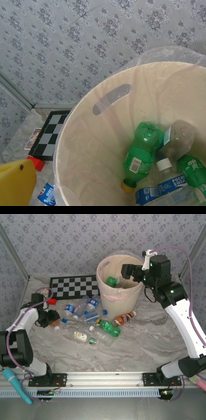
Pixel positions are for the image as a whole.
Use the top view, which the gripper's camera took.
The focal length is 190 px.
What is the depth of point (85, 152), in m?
0.327
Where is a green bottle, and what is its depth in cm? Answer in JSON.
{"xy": [140, 156], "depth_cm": 39.5}
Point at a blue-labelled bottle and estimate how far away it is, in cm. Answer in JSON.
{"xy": [162, 188], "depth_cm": 38.7}
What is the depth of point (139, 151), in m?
0.400
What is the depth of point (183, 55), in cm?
30.3
